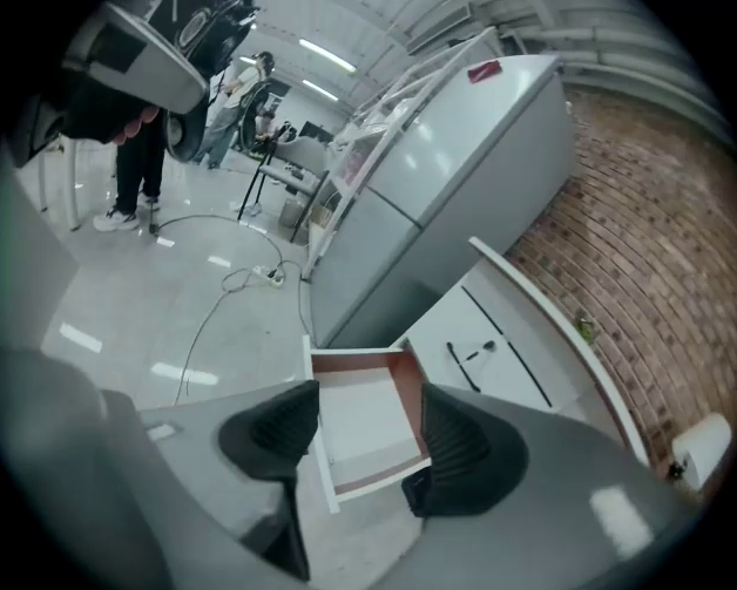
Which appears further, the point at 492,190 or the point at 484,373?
the point at 492,190

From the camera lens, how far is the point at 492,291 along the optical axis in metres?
0.32

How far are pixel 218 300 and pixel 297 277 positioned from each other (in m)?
0.52

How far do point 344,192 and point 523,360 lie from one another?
1031 mm

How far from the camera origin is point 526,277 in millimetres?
673

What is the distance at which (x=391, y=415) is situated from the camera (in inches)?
17.35

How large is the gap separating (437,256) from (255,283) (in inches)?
35.55

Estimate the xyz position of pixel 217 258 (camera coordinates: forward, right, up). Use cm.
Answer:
(81.0, -84.2, 20.5)

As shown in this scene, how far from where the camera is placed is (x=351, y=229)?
0.81m

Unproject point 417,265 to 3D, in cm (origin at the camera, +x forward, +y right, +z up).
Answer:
(61.0, 17.1, 10.3)

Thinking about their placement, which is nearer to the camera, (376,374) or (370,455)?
(370,455)

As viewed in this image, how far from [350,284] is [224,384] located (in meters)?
0.58

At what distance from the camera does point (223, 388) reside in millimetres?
463

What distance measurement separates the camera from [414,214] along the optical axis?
483mm

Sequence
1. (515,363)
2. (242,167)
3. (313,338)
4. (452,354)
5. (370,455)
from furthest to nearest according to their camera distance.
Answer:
(242,167), (313,338), (370,455), (452,354), (515,363)

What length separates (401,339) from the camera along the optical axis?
19.06 inches

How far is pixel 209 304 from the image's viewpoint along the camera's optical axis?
625mm

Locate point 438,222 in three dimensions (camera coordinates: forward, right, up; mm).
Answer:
(499, 212, 221)

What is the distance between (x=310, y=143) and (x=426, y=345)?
70.03 inches

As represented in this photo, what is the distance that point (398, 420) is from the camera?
17.11 inches

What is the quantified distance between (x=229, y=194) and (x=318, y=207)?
96.6cm

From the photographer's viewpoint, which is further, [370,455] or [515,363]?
[370,455]

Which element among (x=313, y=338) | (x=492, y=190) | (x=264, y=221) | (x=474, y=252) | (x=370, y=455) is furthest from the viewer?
(x=264, y=221)
